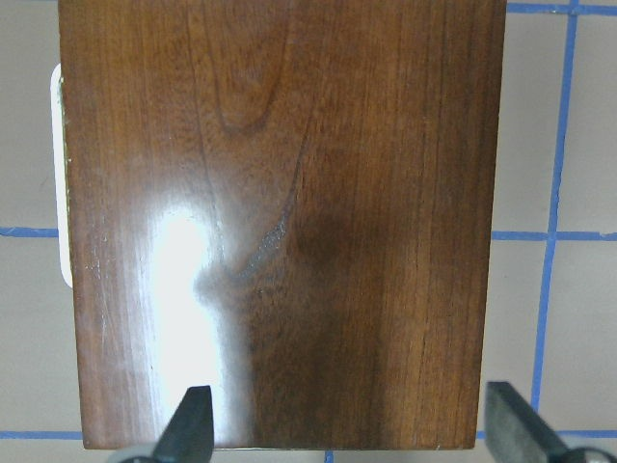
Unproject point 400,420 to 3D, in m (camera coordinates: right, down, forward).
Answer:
(0.059, 0.122, 0.293)

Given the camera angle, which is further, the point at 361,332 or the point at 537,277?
the point at 537,277

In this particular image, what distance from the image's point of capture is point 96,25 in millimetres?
255

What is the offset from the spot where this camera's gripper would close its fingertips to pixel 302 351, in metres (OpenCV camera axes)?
(-0.018, 0.018, 0.125)

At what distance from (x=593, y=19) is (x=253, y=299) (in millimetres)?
464

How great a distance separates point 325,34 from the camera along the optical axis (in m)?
0.26

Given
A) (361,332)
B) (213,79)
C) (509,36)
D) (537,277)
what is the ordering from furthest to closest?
(537,277) > (509,36) > (361,332) > (213,79)

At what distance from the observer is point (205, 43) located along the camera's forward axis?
0.26 m

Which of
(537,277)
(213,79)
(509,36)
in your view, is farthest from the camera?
(537,277)

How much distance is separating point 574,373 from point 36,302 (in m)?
0.62

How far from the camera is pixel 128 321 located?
0.28m

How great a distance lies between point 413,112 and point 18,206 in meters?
0.43

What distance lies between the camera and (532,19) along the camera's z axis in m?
0.47

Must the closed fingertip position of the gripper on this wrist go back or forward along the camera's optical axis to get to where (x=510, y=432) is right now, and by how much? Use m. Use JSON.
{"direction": "back", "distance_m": 0.034}

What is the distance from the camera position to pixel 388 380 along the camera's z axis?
28.9 centimetres

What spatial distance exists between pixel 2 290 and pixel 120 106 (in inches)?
13.83

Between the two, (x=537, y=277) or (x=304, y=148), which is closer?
(x=304, y=148)

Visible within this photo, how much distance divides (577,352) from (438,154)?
0.39 meters

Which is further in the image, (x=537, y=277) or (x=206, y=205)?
(x=537, y=277)

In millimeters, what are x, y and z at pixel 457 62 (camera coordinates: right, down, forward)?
(86, -101, 264)

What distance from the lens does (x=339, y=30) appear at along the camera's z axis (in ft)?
0.85

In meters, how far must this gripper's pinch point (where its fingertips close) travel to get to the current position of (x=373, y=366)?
0.13

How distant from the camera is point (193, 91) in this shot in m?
0.26

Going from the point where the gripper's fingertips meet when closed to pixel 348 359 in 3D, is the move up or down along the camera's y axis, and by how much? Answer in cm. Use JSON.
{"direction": "down", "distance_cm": 2.3}

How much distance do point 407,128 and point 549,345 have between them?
1.254ft

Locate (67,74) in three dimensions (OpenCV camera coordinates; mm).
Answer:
(-141, -92, 258)

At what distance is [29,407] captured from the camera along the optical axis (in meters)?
0.51
